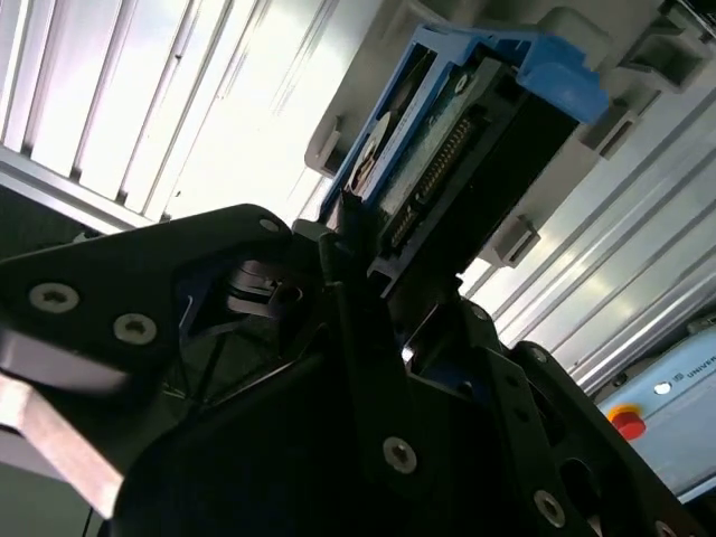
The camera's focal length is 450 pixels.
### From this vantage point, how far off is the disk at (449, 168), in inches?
approx. 4.4 in

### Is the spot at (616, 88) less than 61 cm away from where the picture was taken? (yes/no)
yes

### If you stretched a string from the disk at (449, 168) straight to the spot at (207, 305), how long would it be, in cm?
approx. 6.7 cm

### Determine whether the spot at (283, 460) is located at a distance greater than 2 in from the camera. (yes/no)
yes

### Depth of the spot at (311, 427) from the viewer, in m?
approx. 0.070 m

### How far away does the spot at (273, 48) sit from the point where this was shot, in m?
approx. 0.324 m

